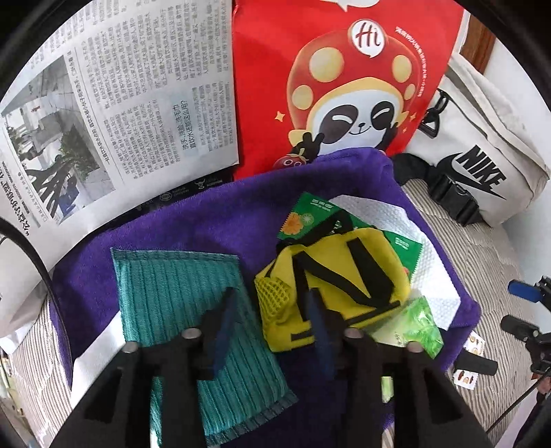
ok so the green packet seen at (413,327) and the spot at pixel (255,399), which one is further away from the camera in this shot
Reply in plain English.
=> Of the two, the green packet seen at (413,327) and the spot at pixel (255,399), the farther is the green packet seen at (413,327).
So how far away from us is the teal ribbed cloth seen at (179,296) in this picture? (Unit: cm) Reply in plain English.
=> The teal ribbed cloth seen at (179,296) sits 10.2cm from the camera.
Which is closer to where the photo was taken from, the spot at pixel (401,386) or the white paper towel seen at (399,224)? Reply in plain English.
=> Comparing how far the spot at pixel (401,386) and the white paper towel seen at (399,224) are from the camera, the nearer is the spot at pixel (401,386).
